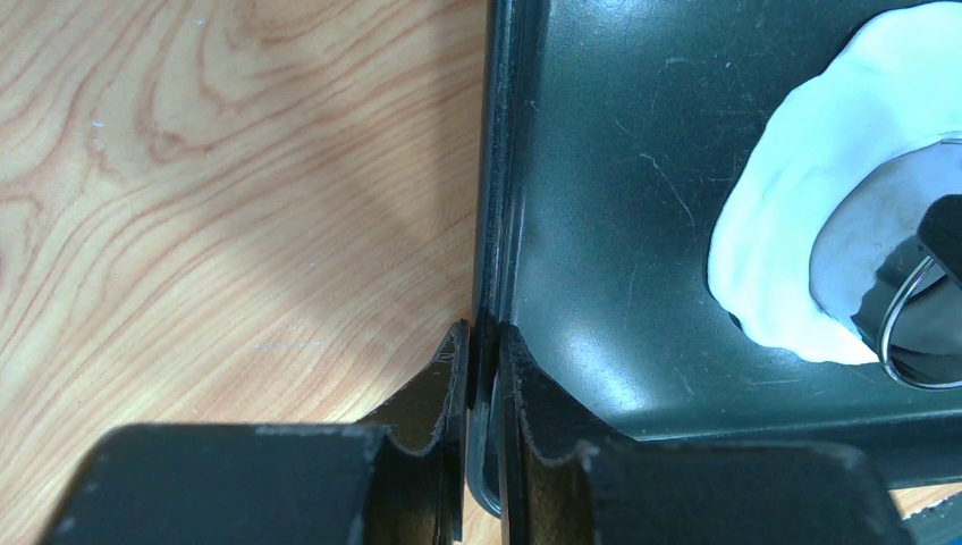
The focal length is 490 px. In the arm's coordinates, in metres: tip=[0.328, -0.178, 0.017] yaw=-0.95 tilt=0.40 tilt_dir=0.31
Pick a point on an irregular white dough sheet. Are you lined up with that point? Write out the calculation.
Irregular white dough sheet: pixel (876, 108)
Spot straight below the gripper: (482, 320)
Offset right in the image: about 0.110 m
Offset up in the image: about 0.065 m
Image right, in the arm's axes = (cos(yaw), sin(yaw)) = (cos(-0.95), sin(-0.95)) = (0.582, -0.813)
Image up, in the arm's axes = (-sin(yaw), cos(yaw)) = (0.813, 0.582)
Move = offset right * image right + offset up * image up = 0.110 * (0.582, -0.813) + 0.065 * (0.813, 0.582) = (0.117, -0.052) m
Goal = tip + move = (0.328, -0.178) + (0.117, -0.052) = (0.445, -0.230) m
Length of the move = sqrt(0.117^2 + (-0.052)^2) = 0.128 m
Lined up (within 0.02 m)? 0.128 >= 0.02, so no
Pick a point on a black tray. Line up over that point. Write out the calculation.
Black tray: pixel (639, 85)
Spot straight below the gripper: (482, 320)
Offset right in the image: about 0.039 m
Offset up in the image: about 0.070 m
Image right, in the arm's axes = (cos(yaw), sin(yaw)) = (cos(-0.95), sin(-0.95)) = (0.582, -0.813)
Image up, in the arm's axes = (-sin(yaw), cos(yaw)) = (0.813, 0.582)
Move = offset right * image right + offset up * image up = 0.039 * (0.582, -0.813) + 0.070 * (0.813, 0.582) = (0.080, 0.009) m
Goal = tip + move = (0.328, -0.178) + (0.080, 0.009) = (0.408, -0.169) m
Length of the move = sqrt(0.080^2 + 0.009^2) = 0.081 m
Lined up to begin with (within 0.02 m)? 0.081 >= 0.02, so no
